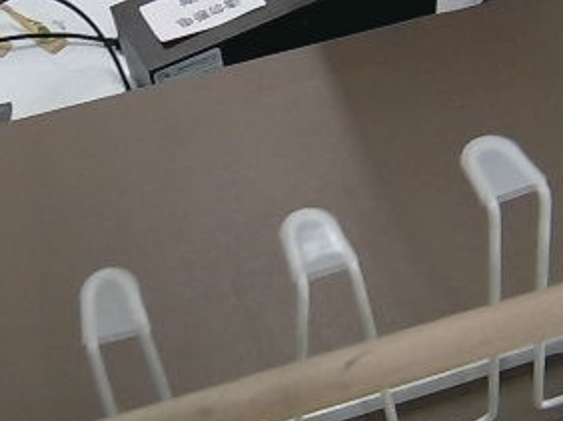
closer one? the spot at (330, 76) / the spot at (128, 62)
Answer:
spot at (330, 76)
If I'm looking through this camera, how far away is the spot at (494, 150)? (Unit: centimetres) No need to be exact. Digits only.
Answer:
31
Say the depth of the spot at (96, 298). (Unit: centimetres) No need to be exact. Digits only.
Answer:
29
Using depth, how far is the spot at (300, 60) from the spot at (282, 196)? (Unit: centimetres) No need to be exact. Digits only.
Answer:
10
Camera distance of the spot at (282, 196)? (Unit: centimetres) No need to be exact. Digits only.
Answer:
50
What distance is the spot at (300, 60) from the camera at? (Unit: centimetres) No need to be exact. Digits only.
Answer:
56
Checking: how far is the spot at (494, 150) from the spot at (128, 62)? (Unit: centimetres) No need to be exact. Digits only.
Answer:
42
